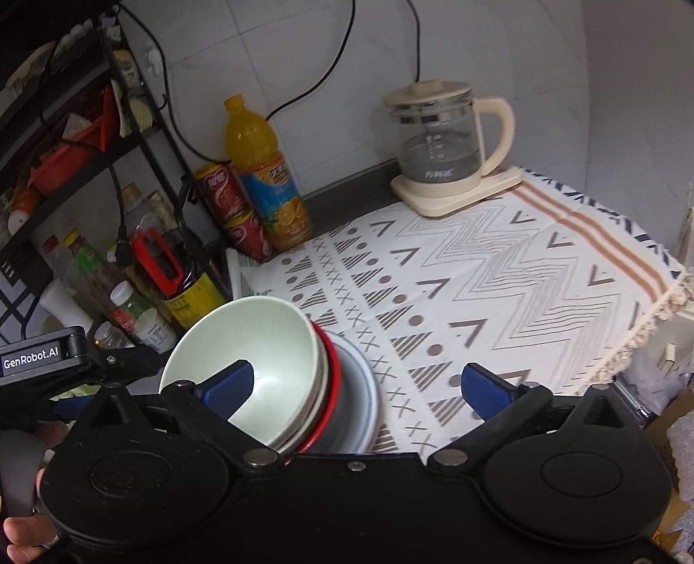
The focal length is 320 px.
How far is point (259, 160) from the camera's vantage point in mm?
464

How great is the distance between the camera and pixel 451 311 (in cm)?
38.4

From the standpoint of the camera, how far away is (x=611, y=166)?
801mm

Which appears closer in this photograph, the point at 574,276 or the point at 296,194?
the point at 574,276

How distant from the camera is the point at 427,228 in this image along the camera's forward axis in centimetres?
51.6

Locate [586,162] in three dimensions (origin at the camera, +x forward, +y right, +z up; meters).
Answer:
(0.895, 0.841, 0.455)

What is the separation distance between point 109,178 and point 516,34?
0.949 metres

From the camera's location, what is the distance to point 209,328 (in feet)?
0.938

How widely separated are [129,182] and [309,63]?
388mm

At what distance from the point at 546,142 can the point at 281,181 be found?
789 mm

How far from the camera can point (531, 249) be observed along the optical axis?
41.4 cm

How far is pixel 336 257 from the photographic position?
525 mm

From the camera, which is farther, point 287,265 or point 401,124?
point 287,265

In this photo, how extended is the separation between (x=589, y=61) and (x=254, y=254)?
1.152 m

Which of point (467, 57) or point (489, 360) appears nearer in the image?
point (489, 360)

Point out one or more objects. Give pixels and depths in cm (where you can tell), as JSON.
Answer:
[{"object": "patterned cloth", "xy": [498, 277], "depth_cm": 39.9}, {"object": "pale green bowl", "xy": [256, 347], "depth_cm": 29.8}, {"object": "red bowl", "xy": [334, 383], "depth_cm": 23.3}, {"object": "orange drink bottle", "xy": [266, 173], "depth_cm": 47.7}, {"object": "glass kettle", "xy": [446, 147]}]

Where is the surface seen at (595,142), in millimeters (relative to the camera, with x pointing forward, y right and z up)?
(815, 837, 504)

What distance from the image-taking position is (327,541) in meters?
0.037
